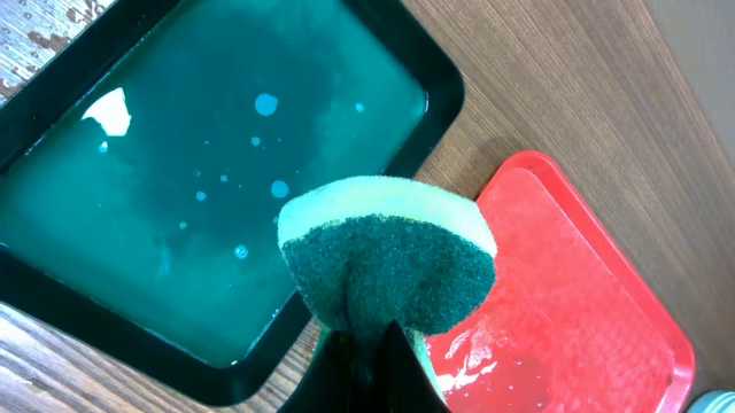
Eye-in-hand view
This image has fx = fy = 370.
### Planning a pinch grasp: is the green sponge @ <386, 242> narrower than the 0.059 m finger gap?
yes

